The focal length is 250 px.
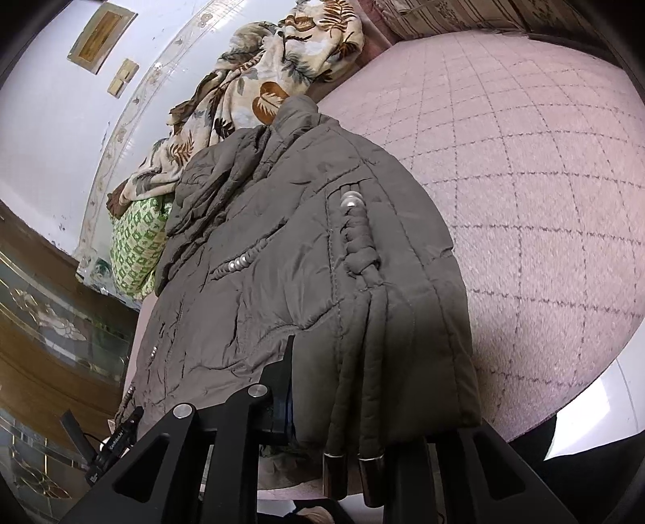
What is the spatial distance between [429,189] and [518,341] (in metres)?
0.102

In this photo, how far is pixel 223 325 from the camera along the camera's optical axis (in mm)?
164

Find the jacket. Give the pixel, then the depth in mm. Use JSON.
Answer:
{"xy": [306, 258], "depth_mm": 111}

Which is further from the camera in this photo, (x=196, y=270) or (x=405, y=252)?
(x=196, y=270)

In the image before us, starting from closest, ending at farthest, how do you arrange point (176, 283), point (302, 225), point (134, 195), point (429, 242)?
point (429, 242) → point (302, 225) → point (176, 283) → point (134, 195)

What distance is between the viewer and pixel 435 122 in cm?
15.8

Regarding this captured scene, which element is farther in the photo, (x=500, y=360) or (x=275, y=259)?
(x=275, y=259)

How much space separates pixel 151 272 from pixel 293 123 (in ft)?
2.731

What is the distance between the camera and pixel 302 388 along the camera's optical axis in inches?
2.92

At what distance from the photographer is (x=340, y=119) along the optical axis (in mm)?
317

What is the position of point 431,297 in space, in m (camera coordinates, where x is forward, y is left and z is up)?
(0.069, -0.034, -0.006)

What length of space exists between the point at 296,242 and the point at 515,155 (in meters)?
0.137

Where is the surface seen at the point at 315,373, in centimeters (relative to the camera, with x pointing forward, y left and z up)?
(7.4, 0.1, -3.0)

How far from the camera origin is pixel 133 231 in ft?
2.153

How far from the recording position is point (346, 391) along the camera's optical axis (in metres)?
0.065

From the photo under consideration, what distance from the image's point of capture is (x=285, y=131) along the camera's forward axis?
1.001 ft

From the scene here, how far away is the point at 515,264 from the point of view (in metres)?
0.083

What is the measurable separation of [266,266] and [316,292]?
66mm
